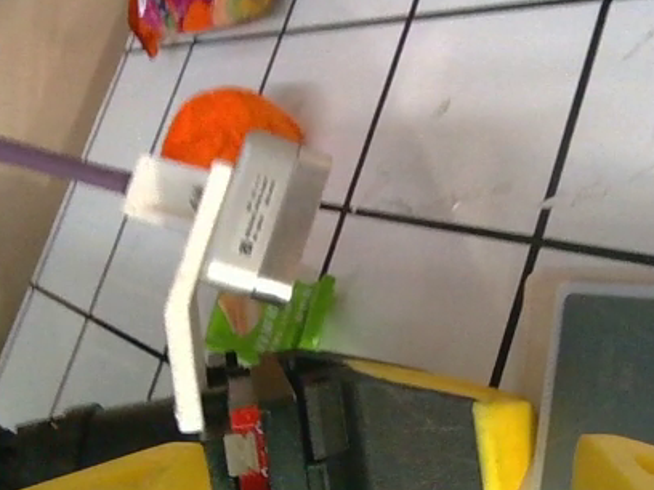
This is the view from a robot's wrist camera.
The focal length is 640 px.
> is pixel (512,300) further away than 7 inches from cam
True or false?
true
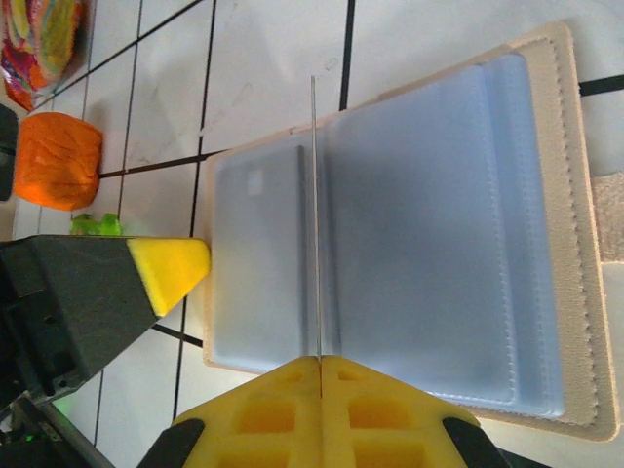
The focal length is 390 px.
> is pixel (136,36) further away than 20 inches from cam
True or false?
false
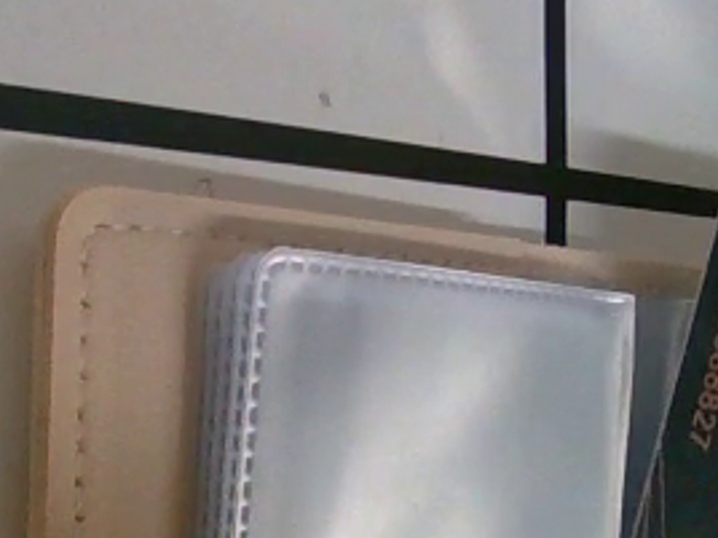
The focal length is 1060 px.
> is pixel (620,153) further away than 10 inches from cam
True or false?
false
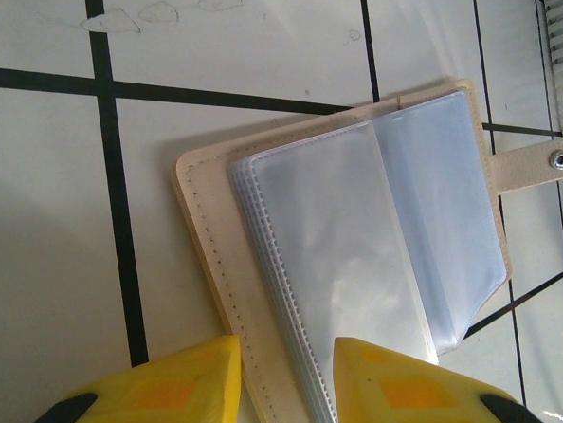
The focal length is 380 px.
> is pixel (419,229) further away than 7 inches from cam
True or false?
false
